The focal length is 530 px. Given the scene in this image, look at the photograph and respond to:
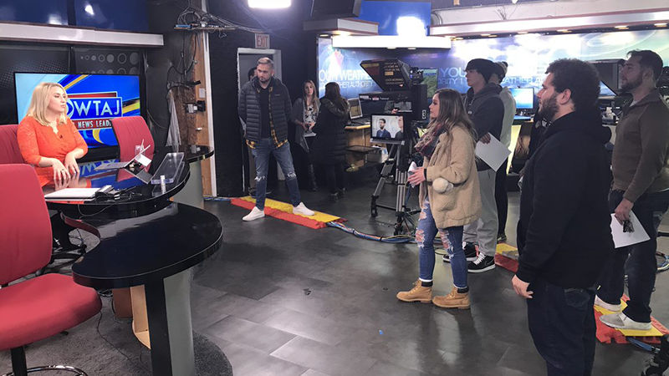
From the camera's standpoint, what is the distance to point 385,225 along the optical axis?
18.1 feet

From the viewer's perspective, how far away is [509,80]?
9609 millimetres

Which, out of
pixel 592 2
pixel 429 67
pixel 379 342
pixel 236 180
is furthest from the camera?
pixel 429 67

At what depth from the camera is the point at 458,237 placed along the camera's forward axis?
3400mm

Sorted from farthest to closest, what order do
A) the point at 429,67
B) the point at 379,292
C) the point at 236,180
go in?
the point at 429,67 > the point at 236,180 > the point at 379,292

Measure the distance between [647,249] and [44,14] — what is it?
5984mm

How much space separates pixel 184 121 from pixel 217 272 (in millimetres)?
3219

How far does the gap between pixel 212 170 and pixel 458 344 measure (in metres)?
4.49

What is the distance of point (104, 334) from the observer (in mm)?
3180

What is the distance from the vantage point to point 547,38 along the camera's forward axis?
361 inches

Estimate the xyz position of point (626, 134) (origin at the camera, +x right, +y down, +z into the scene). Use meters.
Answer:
(1.63, -0.30, 2.93)

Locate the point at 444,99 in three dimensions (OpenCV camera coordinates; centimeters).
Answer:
(68, -55, 325)

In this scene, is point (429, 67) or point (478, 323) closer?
point (478, 323)

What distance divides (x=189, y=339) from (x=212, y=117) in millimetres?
4619

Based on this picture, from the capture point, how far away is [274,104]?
553 centimetres

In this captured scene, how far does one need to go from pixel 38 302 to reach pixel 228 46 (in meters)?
5.05

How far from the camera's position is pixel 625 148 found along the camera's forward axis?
2.94 m

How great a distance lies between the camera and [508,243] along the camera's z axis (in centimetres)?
491

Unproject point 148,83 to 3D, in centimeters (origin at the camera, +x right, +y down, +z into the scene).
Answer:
(-248, -139, 699)

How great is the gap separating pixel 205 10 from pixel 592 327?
18.7 ft

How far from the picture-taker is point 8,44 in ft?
17.7

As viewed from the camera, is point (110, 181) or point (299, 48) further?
point (299, 48)
